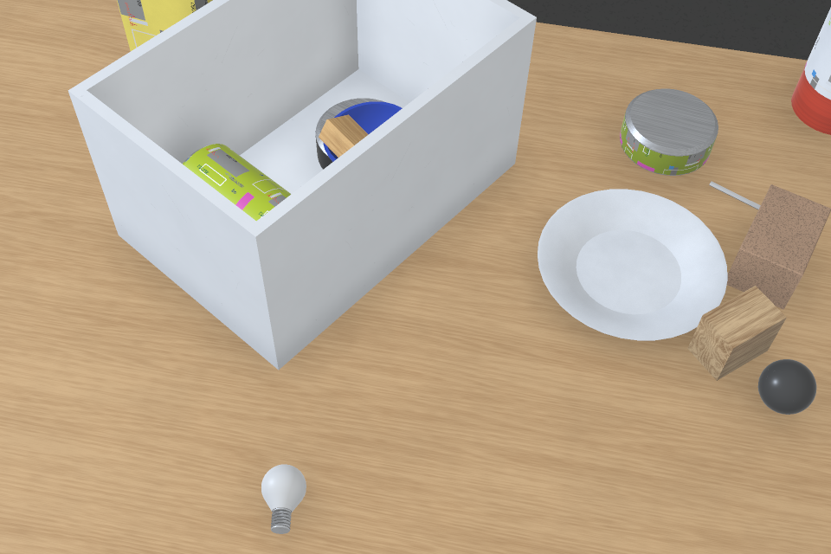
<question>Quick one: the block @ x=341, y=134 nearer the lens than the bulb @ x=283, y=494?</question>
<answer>no</answer>
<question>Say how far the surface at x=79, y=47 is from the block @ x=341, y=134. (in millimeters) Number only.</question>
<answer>344</answer>
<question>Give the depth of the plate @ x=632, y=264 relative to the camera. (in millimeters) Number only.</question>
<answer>864</answer>
